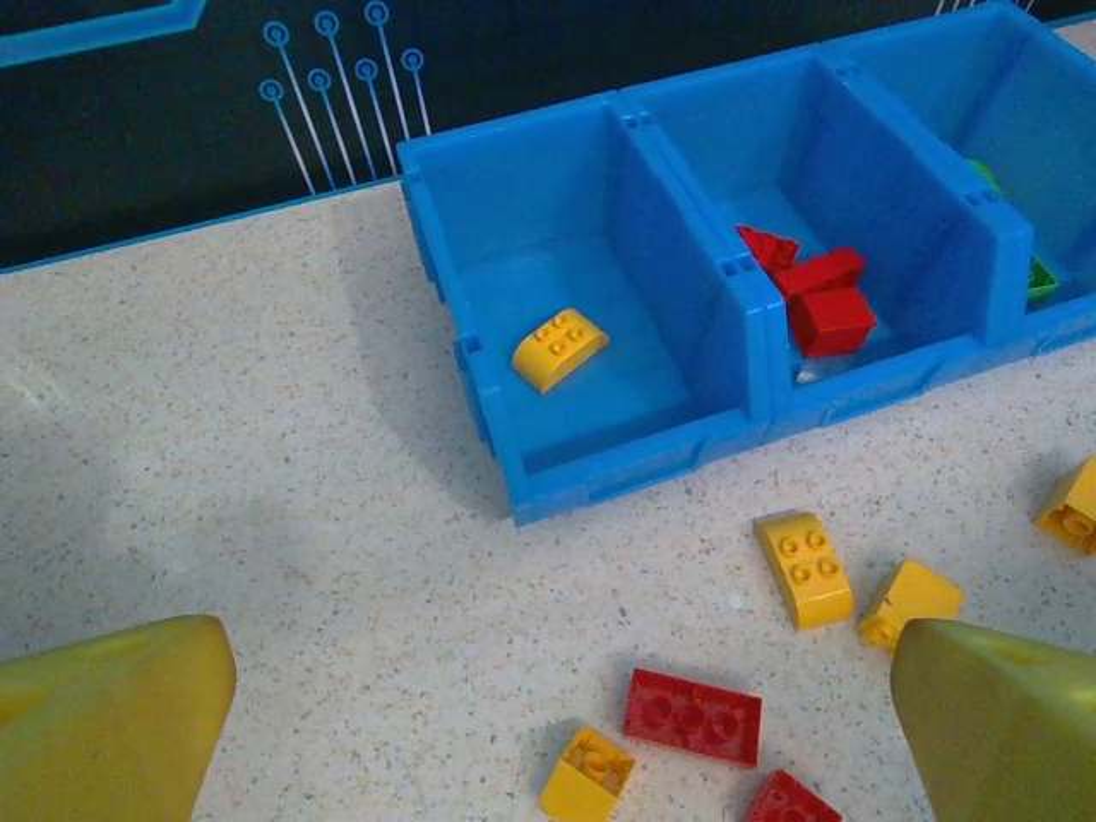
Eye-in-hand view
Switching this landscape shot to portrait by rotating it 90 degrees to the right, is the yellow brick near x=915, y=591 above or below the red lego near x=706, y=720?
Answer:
Below.
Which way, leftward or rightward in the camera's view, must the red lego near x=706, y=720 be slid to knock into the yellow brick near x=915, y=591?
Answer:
Rightward.
